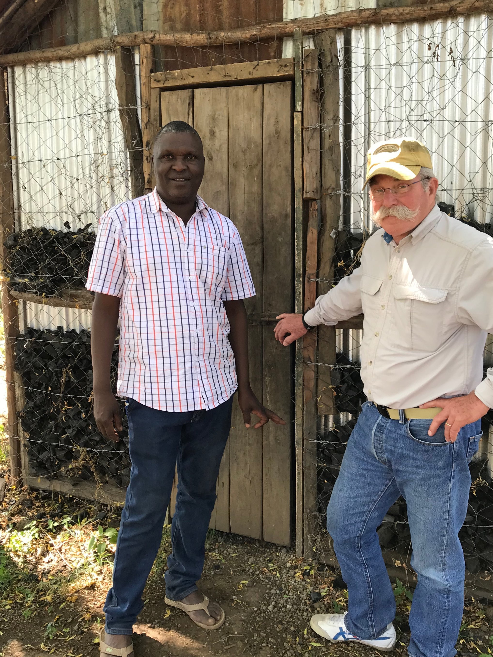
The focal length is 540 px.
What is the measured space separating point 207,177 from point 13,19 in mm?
1915

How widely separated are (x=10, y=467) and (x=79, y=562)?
131cm

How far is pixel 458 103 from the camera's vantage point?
3.05m

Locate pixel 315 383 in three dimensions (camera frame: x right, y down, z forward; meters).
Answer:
(0.44, 0.35, 3.47)

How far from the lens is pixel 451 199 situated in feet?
10.3

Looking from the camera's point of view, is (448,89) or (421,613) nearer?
(421,613)

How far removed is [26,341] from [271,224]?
220 centimetres

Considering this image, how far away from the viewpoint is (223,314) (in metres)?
2.80

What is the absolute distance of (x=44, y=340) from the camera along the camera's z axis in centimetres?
417

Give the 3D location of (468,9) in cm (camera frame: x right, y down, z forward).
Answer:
(120, -172, 291)

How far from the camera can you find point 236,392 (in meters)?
3.58

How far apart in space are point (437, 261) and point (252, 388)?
1.77m

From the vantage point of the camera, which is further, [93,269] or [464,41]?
[464,41]

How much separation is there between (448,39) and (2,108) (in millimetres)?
3144

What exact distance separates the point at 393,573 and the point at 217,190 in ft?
8.80

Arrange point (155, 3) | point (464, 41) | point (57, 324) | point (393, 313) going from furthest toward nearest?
point (57, 324) → point (155, 3) → point (464, 41) → point (393, 313)

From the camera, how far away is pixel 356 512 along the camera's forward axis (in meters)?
2.68

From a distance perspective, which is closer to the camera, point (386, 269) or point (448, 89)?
point (386, 269)

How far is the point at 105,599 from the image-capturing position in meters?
3.35

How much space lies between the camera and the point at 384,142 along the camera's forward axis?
2316mm

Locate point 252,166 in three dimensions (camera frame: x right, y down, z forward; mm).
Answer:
(39, -1038, 3450)

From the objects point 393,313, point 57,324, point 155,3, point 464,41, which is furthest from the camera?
point 57,324

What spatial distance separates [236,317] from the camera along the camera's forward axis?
294cm
